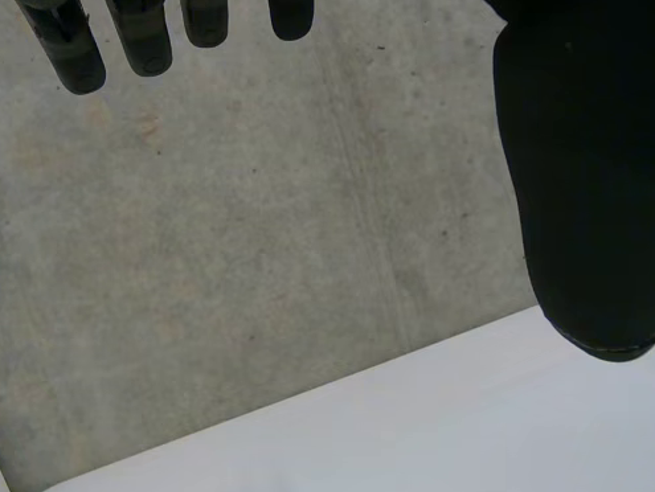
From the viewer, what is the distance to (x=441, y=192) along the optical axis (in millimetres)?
745

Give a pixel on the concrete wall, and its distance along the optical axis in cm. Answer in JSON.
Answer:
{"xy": [218, 246], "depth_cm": 68.8}

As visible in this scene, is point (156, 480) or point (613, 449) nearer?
point (613, 449)

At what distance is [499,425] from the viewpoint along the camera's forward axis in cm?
55.0

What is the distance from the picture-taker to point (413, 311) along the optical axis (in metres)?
0.762

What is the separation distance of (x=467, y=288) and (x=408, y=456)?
30.9 cm

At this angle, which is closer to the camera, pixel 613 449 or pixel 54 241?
pixel 613 449

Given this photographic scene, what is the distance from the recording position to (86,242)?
0.650 meters

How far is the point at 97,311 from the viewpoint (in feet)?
2.185

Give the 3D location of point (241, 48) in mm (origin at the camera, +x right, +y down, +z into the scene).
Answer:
(-110, -254, 656)

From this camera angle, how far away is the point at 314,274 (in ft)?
2.370

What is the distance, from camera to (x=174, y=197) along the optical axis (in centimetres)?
66.6

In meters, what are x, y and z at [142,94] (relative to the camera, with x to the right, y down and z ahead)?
(-0.232, -0.190, 0.638)

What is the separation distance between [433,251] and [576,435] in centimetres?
31.7

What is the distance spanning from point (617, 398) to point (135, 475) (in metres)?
0.566

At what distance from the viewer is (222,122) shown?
665mm

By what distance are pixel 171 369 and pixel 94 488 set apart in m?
0.169
